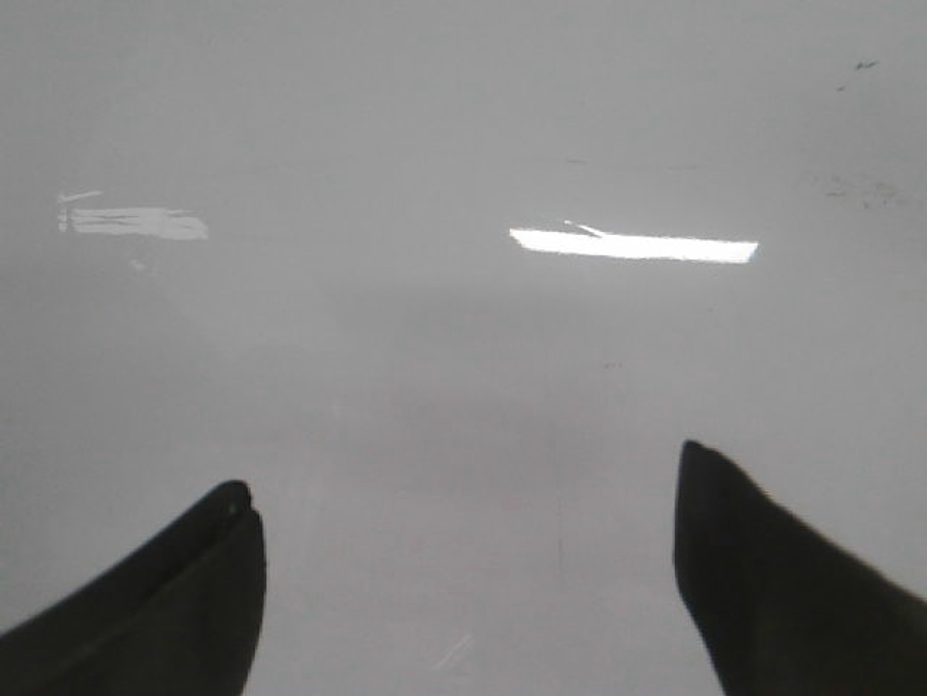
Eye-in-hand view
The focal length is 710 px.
gripper advance to level with the whiteboard near (x=435, y=376) (cm):
23.3
fingertip-to-whiteboard near (x=435, y=376) lateral offset (cm; use signs: + is right):
-1.7
